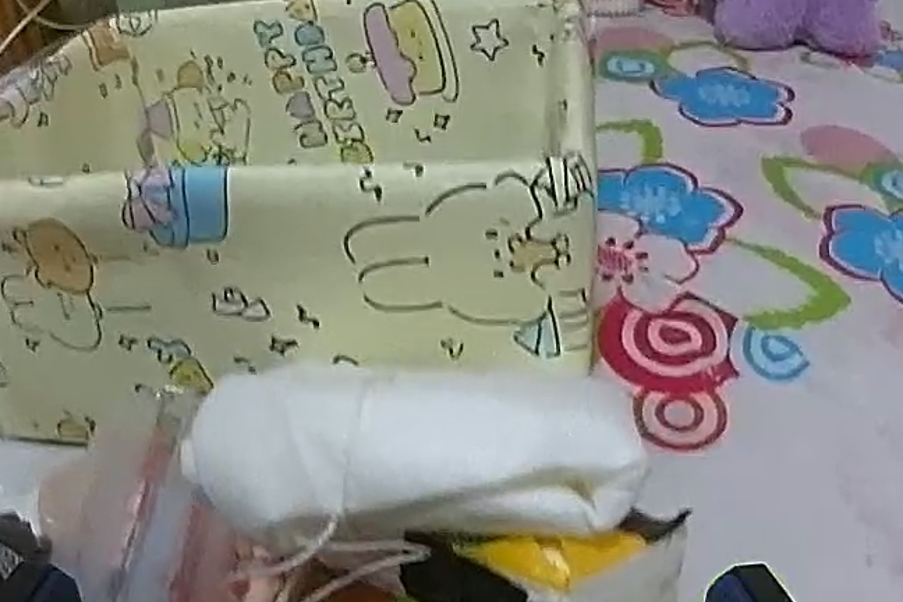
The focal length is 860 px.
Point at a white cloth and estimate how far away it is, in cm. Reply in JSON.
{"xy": [300, 457], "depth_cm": 15.4}
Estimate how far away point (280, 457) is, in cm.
15.4
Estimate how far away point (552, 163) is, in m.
0.184
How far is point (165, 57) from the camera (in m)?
0.332
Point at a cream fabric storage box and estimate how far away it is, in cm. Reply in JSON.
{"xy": [238, 187], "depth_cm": 19.5}
